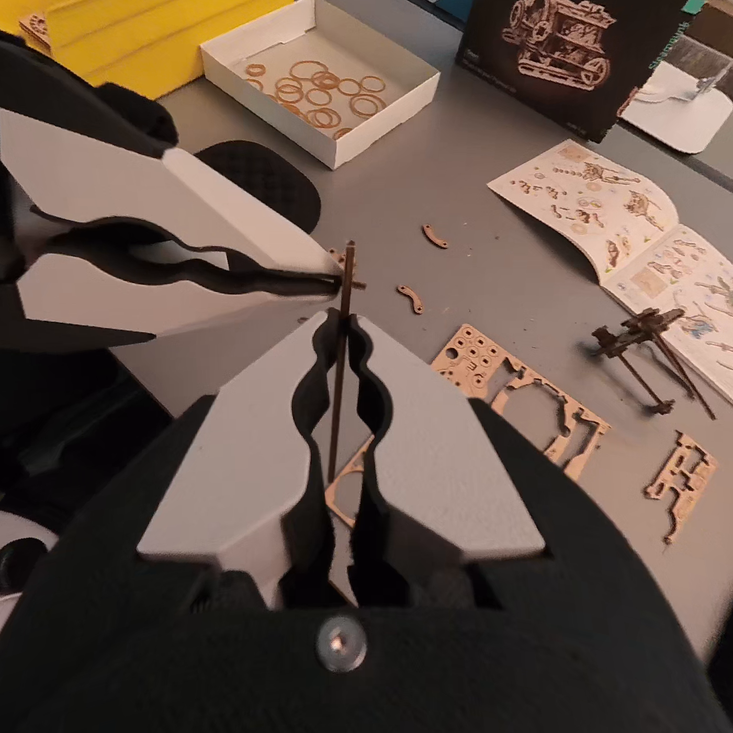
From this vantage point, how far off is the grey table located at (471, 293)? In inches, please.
~14.5 in
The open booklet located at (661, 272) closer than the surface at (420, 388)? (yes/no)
no
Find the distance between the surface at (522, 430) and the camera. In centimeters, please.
~32.2 cm
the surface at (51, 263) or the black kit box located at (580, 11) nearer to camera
the surface at (51, 263)
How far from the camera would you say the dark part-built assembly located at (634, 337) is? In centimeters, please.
~33.3 cm
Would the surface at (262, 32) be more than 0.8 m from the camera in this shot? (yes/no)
no
